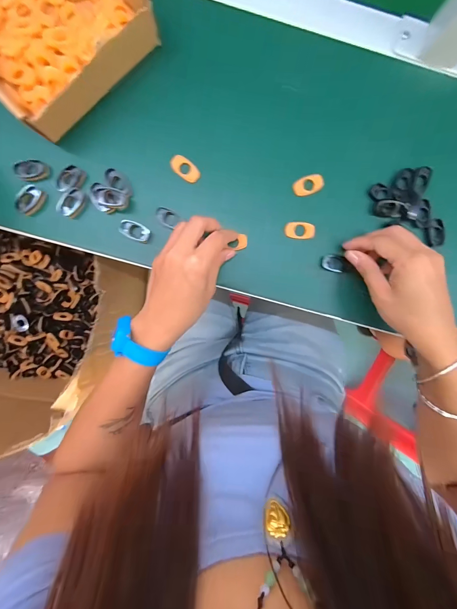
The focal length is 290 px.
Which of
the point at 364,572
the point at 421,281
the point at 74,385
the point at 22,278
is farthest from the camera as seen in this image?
the point at 22,278

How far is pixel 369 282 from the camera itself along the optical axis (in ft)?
0.958

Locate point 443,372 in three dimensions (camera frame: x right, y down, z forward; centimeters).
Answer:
(20.3, 6.5, 27.1)

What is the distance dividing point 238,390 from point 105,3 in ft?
1.472

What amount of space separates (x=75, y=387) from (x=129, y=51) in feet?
1.361

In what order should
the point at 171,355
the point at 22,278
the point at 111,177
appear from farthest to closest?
the point at 22,278, the point at 171,355, the point at 111,177

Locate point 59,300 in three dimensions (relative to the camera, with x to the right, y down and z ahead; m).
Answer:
(-0.341, -0.008, 0.578)

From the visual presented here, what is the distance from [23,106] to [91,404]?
1.028ft

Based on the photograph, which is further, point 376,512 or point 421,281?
point 421,281

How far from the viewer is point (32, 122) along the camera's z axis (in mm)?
267

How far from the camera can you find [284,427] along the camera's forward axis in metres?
0.230

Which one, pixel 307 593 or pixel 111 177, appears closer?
pixel 307 593

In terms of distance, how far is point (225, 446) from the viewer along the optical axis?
0.794 ft

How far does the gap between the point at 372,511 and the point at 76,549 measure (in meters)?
0.174

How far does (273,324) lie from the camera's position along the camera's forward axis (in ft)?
1.682

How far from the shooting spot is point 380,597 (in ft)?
0.461

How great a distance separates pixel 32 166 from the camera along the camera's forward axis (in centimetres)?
31.2

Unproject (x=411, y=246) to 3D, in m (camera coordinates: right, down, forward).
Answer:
(0.174, -0.055, 0.272)

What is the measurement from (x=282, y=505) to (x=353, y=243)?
25.4 cm

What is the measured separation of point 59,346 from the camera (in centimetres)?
60.2

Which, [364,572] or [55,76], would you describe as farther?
[55,76]

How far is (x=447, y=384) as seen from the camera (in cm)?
27.7

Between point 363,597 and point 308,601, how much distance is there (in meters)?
0.028
